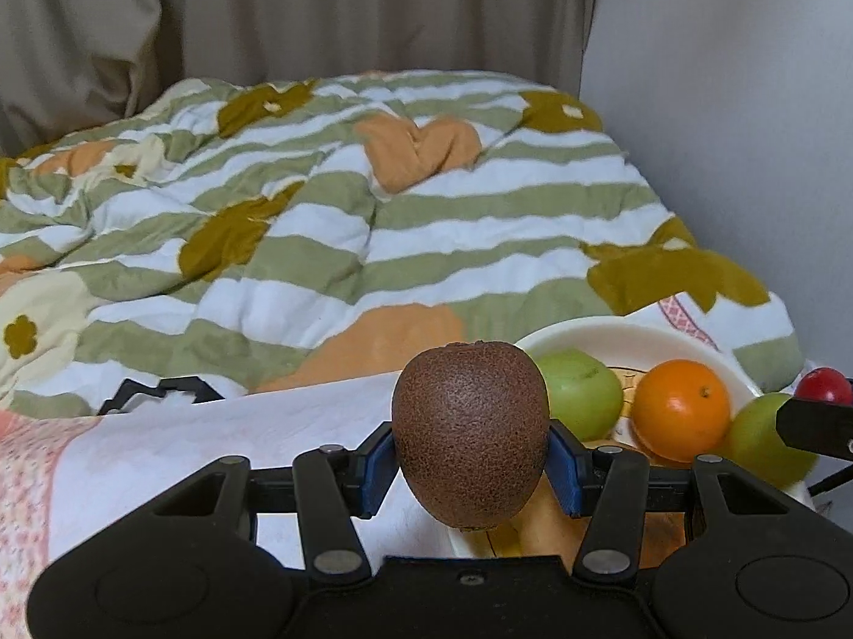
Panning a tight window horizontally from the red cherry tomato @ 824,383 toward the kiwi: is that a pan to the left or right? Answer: Left.
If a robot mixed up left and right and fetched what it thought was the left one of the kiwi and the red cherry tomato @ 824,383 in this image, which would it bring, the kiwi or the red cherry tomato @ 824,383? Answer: The red cherry tomato.
